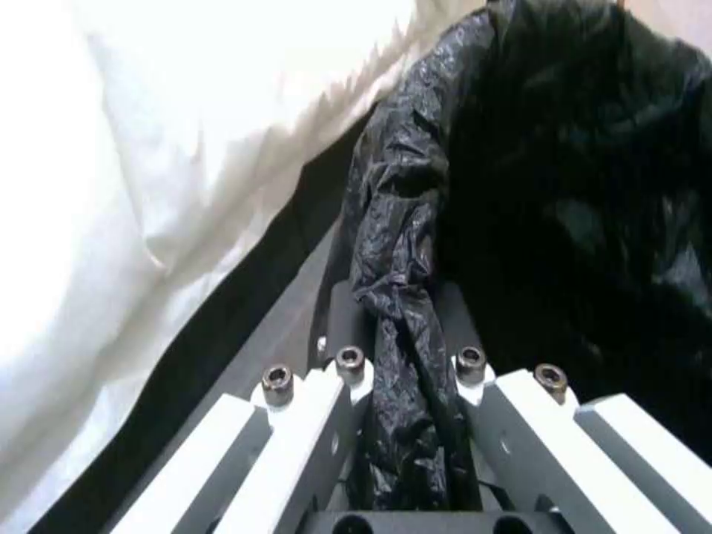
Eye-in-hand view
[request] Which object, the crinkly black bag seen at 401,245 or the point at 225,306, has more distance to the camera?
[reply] point at 225,306
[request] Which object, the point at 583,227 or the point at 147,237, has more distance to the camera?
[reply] point at 147,237
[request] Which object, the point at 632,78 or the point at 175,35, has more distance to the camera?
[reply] point at 175,35
